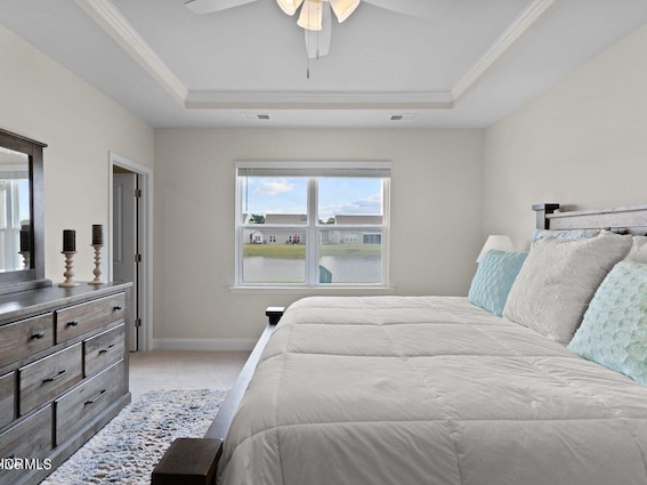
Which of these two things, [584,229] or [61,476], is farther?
[584,229]

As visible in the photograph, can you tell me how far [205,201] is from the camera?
4.49m

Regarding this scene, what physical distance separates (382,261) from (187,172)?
2.44m

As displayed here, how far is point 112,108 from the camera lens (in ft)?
11.6

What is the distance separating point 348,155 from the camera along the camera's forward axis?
452 cm

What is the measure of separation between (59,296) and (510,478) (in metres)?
2.31

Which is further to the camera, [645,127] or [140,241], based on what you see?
[140,241]

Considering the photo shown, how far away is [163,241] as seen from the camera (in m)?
4.48

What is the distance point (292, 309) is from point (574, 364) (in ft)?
5.05

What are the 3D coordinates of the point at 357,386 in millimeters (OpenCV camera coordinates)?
(105, 446, 1250)

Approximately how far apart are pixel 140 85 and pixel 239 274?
7.25ft

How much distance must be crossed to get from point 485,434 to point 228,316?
3.79 metres

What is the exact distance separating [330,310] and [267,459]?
1.43 meters

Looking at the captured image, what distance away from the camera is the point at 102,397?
2.60m

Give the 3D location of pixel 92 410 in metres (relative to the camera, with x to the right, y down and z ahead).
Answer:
(-1.45, 1.05, 2.49)

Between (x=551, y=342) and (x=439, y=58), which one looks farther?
(x=439, y=58)

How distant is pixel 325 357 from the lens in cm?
154

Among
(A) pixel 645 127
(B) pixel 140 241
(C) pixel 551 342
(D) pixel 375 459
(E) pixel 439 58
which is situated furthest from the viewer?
(B) pixel 140 241

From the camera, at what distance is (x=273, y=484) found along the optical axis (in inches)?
39.4

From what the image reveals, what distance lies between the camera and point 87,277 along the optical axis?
319 cm

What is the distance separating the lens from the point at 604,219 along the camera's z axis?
2506 millimetres

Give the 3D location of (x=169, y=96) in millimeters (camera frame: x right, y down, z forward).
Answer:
(-1341, -1269, 3464)

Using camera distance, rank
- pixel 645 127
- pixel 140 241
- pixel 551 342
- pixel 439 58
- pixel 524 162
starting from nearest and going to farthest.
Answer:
pixel 551 342
pixel 645 127
pixel 439 58
pixel 524 162
pixel 140 241
